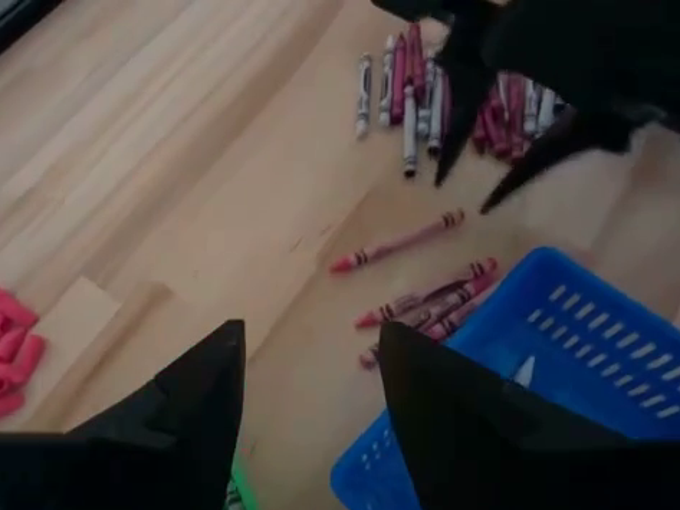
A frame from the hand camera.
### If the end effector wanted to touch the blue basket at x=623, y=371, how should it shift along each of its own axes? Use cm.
It needs 16.1cm to the right, 7.2cm down and 9.8cm forward.

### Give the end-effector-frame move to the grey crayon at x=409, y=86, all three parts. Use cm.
That's 8.9cm to the right, 6.1cm up and 27.1cm forward.

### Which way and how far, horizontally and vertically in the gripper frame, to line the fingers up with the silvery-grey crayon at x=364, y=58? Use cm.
To center the silvery-grey crayon at x=364, y=58 on the tool axis, the gripper moves 6.1cm to the right and 8.3cm up.

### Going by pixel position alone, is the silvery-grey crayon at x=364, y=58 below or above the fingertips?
In the 2D image, the silvery-grey crayon at x=364, y=58 is above the fingertips.

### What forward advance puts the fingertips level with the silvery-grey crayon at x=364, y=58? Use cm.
30.7cm along the approach axis.

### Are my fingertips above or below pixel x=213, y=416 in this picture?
In the picture, the fingertips are above pixel x=213, y=416.

